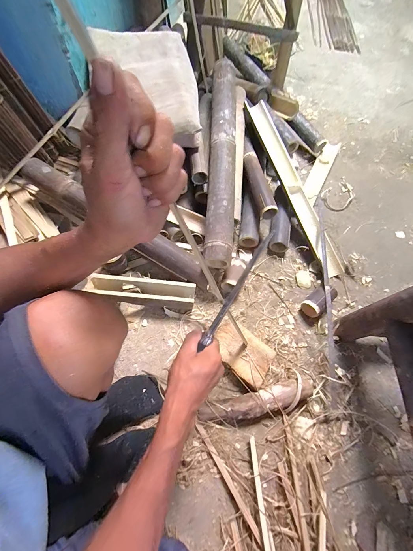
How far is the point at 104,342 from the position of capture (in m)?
0.238

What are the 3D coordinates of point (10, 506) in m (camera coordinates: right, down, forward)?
(-0.183, 0.216, 0.227)

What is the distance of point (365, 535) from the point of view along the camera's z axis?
0.530 m

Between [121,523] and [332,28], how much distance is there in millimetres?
2382

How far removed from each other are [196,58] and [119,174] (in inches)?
47.59

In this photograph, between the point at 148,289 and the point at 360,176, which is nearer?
the point at 148,289

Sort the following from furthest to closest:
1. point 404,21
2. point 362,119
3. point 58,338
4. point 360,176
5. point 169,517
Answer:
1. point 404,21
2. point 362,119
3. point 360,176
4. point 169,517
5. point 58,338

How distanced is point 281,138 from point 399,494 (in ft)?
3.611

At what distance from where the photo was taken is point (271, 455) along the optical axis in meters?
0.588

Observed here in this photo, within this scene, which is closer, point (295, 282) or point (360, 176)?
point (295, 282)

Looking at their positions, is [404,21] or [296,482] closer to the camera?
[296,482]

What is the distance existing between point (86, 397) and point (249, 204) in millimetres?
756

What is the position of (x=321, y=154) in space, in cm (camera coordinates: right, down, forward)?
(48.6, -50.9, 102.2)

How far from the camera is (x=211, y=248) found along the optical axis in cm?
67.2

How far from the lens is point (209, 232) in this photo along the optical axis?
27.34 inches

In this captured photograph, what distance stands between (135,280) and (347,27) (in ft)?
6.852

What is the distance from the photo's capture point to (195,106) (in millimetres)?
688

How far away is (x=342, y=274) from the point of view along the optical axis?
31.88 inches

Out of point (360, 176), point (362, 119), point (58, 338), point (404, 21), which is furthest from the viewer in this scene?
point (404, 21)

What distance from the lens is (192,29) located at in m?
0.969

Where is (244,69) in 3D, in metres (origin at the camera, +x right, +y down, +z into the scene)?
(0.172, -0.928, 1.094)

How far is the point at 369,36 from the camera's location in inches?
61.50

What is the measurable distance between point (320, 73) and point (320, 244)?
119.4 cm
